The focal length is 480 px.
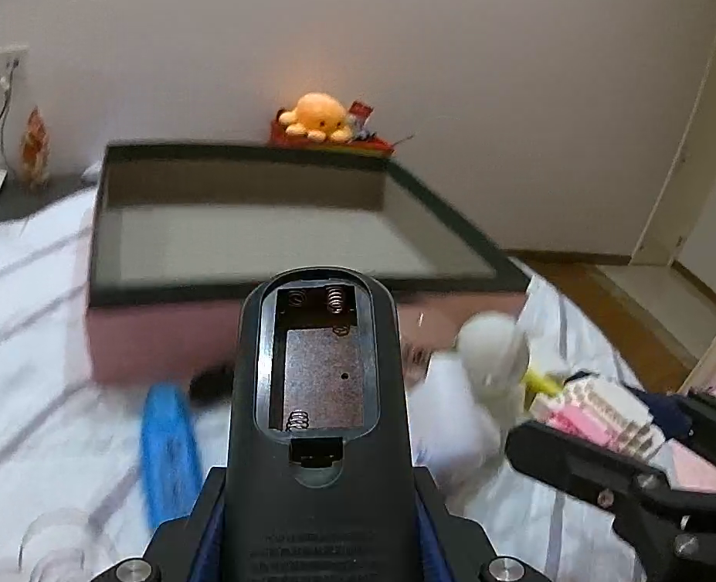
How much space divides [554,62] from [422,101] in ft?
2.337

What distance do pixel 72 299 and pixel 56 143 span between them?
1.130m

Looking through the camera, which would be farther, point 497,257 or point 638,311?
point 638,311

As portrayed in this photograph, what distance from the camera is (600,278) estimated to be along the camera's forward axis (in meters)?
2.637

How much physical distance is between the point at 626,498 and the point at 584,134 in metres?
2.412

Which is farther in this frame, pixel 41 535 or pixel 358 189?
pixel 358 189

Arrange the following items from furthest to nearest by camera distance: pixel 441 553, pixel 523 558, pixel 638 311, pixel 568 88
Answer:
1. pixel 638 311
2. pixel 568 88
3. pixel 523 558
4. pixel 441 553

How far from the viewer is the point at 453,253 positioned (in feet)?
1.292

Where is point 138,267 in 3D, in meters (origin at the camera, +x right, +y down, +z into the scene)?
(-0.151, -0.020, 0.307)

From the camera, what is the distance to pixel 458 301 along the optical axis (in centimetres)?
29.5

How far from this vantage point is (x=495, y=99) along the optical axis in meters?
1.746

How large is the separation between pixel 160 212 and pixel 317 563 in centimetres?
36.3

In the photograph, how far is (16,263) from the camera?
0.281 meters

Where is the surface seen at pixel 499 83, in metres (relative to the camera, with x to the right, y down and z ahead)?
(0.566, -0.832, 1.708)

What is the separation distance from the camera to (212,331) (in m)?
0.231

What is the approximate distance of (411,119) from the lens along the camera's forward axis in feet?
5.363

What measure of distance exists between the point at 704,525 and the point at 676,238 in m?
4.004

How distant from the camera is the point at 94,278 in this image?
20.1 centimetres

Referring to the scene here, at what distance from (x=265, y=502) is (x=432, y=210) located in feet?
1.192

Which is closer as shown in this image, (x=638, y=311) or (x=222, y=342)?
(x=222, y=342)

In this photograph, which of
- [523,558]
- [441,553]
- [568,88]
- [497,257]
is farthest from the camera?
[568,88]

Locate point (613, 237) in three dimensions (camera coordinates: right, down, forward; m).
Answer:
(1.651, -0.389, 2.758)

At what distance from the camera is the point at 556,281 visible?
7.788 feet
